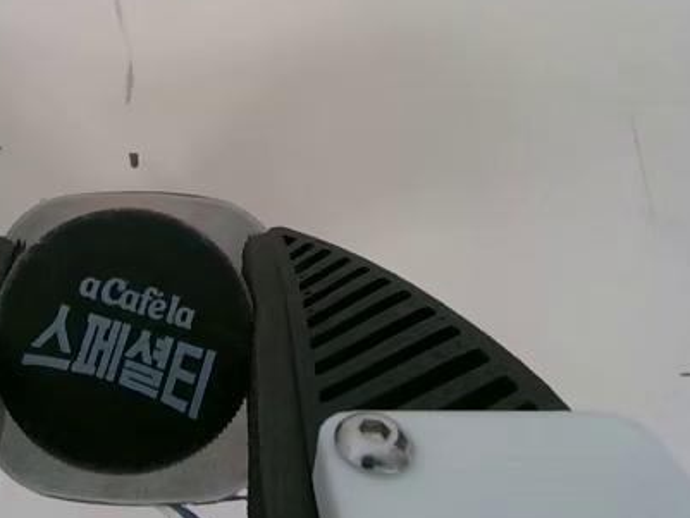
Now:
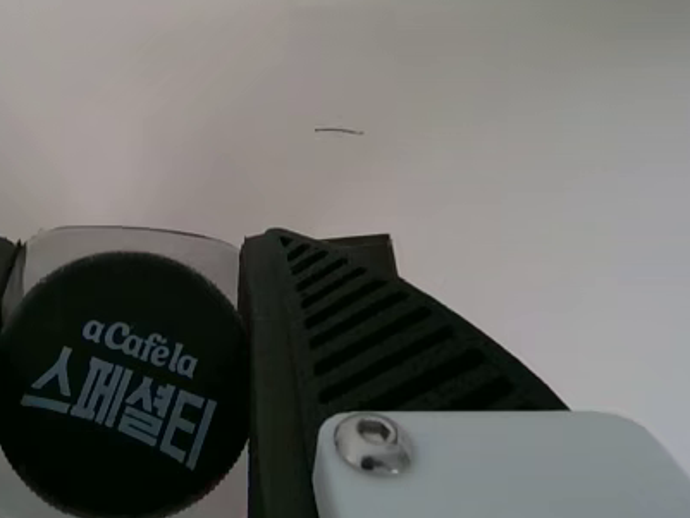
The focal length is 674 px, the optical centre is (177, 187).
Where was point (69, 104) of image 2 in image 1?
hidden
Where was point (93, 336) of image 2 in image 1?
moved
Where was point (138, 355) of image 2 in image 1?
moved
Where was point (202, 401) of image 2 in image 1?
moved
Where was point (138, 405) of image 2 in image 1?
moved
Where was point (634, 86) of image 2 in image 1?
out of view
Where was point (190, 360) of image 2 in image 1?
moved
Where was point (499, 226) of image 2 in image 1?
out of view
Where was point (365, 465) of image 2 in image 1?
on the gripper
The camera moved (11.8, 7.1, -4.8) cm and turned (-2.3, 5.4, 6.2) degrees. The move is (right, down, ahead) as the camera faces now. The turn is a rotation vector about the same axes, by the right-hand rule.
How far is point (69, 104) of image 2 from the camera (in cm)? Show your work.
In image 1: hidden, so can't triangulate
Estimated depth ≈ 33.3 cm
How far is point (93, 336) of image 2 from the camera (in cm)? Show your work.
In image 1: it moved, so can't triangulate
Estimated depth ≈ 9.7 cm
